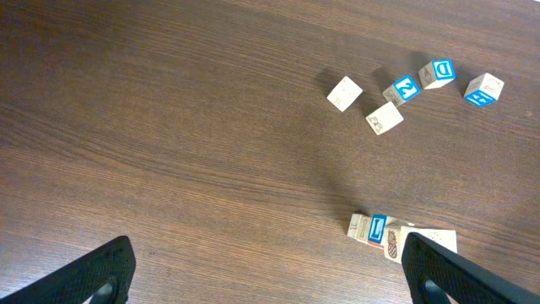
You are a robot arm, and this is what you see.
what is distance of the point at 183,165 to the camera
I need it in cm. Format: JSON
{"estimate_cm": 35.9}
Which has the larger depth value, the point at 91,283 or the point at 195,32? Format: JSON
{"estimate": "point at 195,32"}
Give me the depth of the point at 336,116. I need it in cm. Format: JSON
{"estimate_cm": 39.1}
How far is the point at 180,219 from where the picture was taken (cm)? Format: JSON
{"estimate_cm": 34.7}
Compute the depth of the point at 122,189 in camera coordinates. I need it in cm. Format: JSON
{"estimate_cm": 34.7}
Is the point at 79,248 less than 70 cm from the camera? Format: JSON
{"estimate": true}
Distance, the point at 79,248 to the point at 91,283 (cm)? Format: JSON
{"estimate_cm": 32.6}
